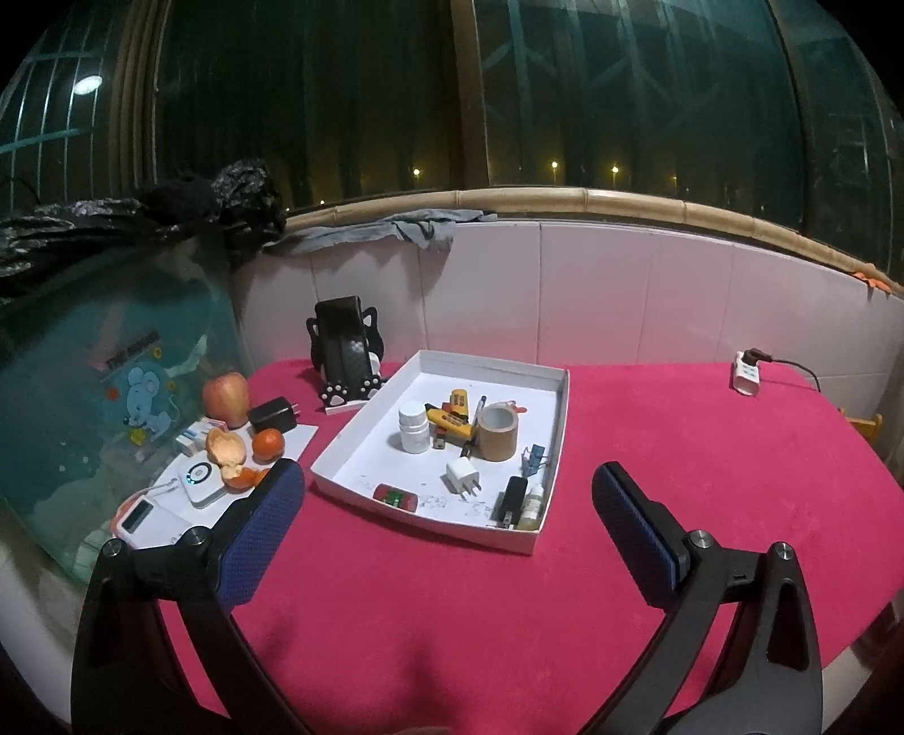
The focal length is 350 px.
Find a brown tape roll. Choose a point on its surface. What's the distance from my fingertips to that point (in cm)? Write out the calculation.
Where the fingertips would meet: pixel (446, 462), depth ≈ 13.1 cm
Brown tape roll: pixel (498, 433), depth ≈ 37.9 cm
Forward = object depth - fingertip depth = 37.9 - 13.1 = 24.8 cm
Right of the fingertips ≈ 5.7 cm
Down from the fingertips ≈ 3.4 cm
Straight-line distance = √(forward² + right² + down²) = √(24.8² + 5.7² + 3.4²) = 25.7 cm
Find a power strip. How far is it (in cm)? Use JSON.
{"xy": [746, 379], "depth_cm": 44.6}
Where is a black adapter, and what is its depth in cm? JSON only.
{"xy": [513, 495], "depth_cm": 32.2}
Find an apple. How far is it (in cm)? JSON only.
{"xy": [226, 396], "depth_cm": 43.8}
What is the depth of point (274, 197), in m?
0.506
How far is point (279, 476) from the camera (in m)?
0.090
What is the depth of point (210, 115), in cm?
54.6
